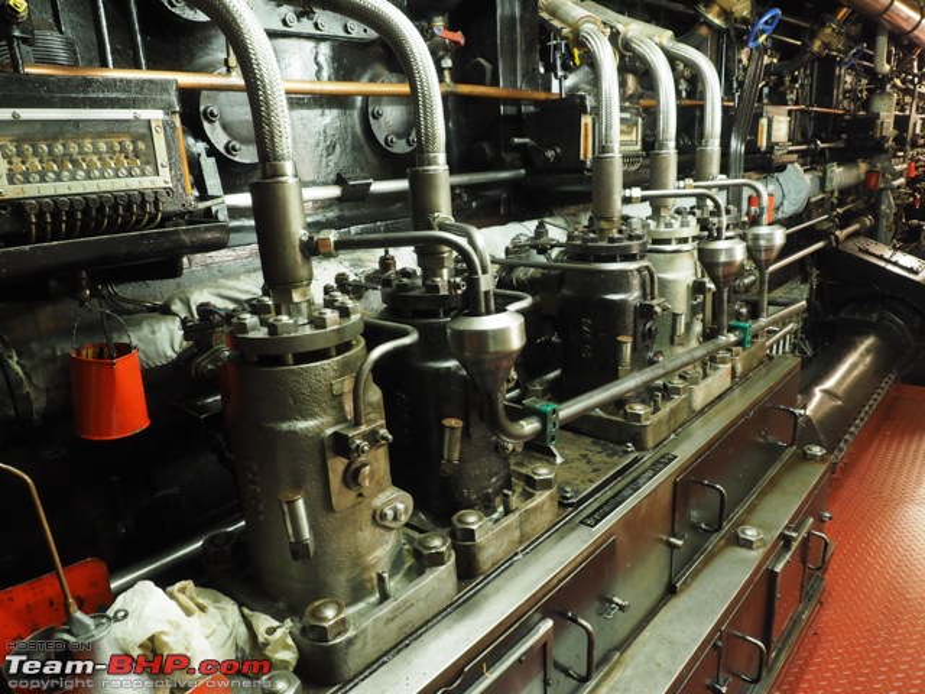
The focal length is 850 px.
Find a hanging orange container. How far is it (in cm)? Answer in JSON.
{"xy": [107, 389], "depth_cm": 132.3}
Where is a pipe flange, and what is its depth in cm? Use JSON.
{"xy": [299, 336], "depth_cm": 116.0}
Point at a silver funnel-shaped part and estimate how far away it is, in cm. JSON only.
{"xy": [721, 271], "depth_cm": 182.3}
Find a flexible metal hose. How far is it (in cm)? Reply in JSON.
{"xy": [710, 106], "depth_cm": 233.5}
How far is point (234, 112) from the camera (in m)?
1.86
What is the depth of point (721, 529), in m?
1.98
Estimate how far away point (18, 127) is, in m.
1.11
